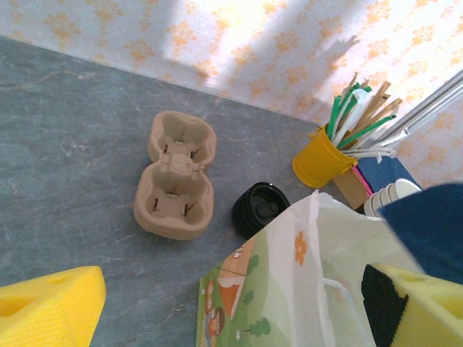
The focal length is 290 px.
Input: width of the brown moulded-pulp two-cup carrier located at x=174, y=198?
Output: 0.095 m.
